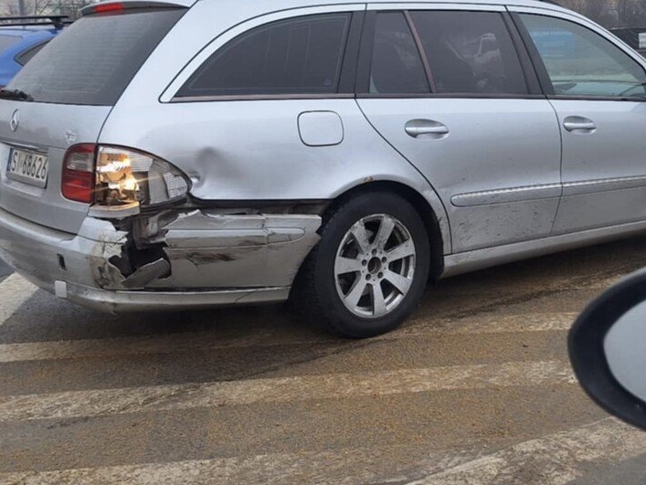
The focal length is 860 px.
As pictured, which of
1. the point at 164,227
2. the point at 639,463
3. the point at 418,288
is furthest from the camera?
the point at 418,288

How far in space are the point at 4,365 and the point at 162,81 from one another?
1.58 m

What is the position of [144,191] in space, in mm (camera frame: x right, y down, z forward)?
(-743, -215, 3573)

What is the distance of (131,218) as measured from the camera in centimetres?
360

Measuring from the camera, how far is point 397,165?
408 centimetres

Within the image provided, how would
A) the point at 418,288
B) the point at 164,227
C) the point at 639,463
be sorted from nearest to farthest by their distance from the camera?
the point at 639,463 → the point at 164,227 → the point at 418,288

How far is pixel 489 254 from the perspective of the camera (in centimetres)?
460

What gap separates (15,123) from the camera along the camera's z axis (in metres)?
4.20

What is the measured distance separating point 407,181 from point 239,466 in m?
1.63

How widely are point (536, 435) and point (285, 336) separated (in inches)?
59.5

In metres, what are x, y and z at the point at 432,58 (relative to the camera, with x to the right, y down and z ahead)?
(0.57, -0.96, 4.42)

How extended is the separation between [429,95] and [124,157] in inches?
63.7

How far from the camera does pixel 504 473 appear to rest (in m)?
3.02

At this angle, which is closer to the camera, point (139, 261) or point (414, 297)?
point (139, 261)

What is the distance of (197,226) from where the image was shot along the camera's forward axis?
3670mm

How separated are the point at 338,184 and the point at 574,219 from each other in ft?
5.57

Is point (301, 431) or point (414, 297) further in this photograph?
point (414, 297)

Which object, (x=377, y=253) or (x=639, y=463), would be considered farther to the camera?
(x=377, y=253)

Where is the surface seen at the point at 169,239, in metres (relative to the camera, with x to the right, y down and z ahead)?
(-0.65, -0.01, 3.64)

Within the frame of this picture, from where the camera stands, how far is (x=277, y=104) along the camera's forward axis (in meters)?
3.84

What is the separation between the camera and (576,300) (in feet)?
15.9

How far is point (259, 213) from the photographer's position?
377 cm

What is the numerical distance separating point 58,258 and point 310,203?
113cm
